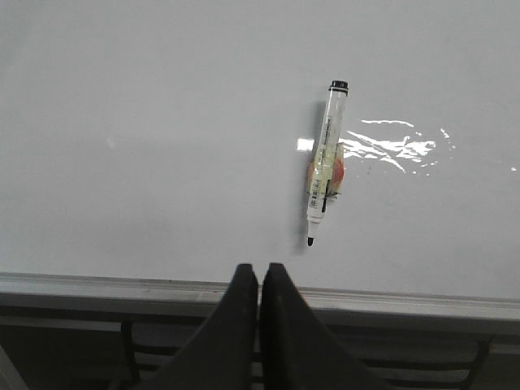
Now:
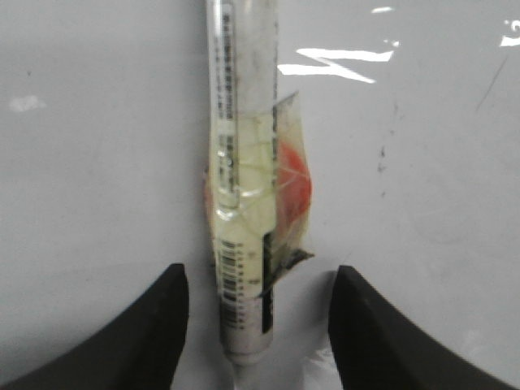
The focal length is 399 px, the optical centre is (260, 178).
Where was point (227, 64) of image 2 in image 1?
[327, 130]
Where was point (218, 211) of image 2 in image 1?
[315, 171]
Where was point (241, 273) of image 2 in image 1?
[319, 189]
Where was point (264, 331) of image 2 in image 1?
[322, 211]
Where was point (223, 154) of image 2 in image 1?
[321, 153]
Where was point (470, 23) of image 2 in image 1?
[403, 130]
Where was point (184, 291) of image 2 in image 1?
on the gripper
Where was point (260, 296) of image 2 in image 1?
[323, 199]
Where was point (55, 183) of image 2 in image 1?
[261, 159]
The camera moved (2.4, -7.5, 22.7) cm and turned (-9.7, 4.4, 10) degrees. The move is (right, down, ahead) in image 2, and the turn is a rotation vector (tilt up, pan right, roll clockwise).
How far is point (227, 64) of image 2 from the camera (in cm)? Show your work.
Match in image 1: (327, 130)
Lens distortion: small
Without the rotation = (327, 130) rotated by (9.7, -4.4, -10) degrees = (282, 52)
Shift in x = 282 − 227 = 55 px
Pixels from centre = 282 − 260 = 22 px
Depth = (focal length × move right − pixels from centre × move ahead) ÷ shift = (399 × 2.4 − 22 × 22.7) ÷ 55 = (957.6 − 499.4) ÷ 55 = 458.2 ÷ 55 = 8.3 cm
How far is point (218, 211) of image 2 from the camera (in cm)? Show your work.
Match in image 1: (315, 171)
Lens distortion: small
Without the rotation = (315, 171) rotated by (9.7, -4.4, -10) degrees = (277, 96)
Shift in y = 96 − 211 = -115 px
Pixels from centre = 96 − 178 = -82 px
Depth = (focal length × move down − pixels from centre × move ahead) ÷ shift = (399 × (-7.5) − (-82) × 22.7) ÷ (-115) = (-2992.5 − (-1861.4)) ÷ (-115) = -1131.1 ÷ (-115) = 9.8 cm
